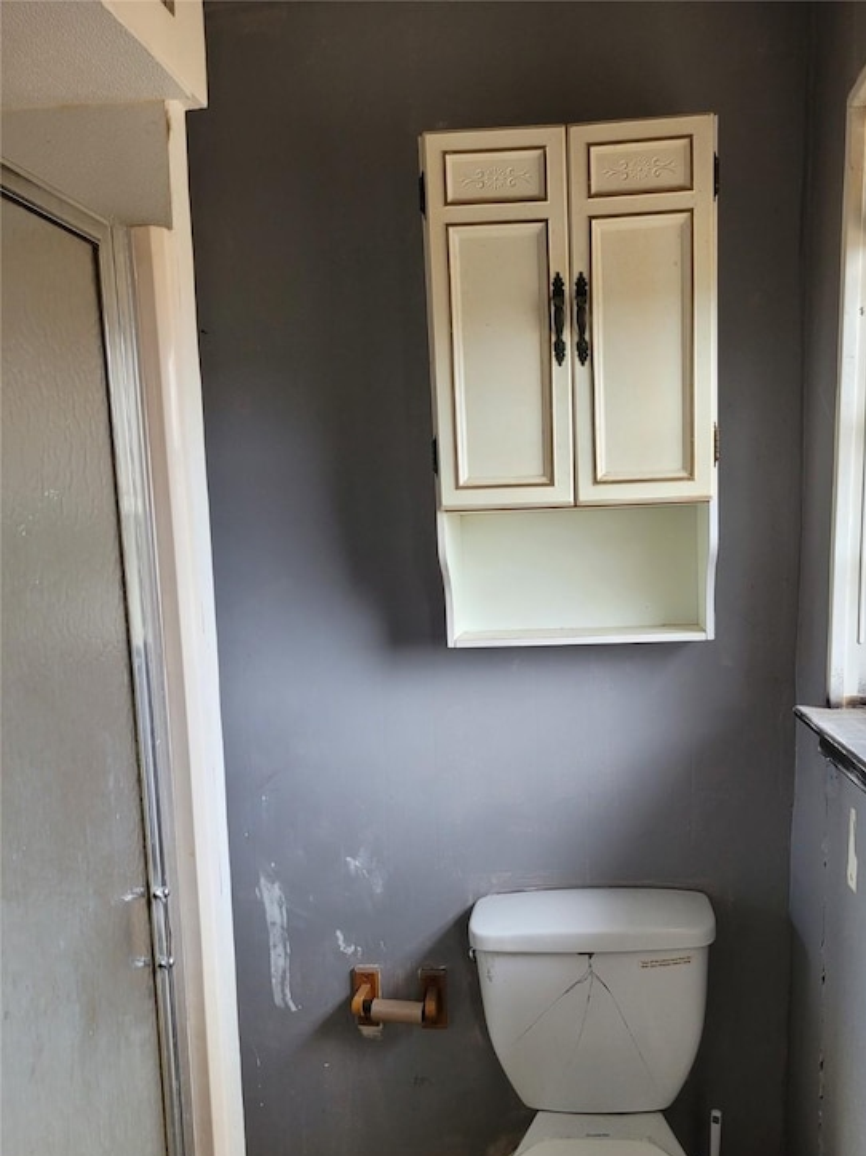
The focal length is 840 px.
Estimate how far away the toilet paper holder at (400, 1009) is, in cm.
176.2
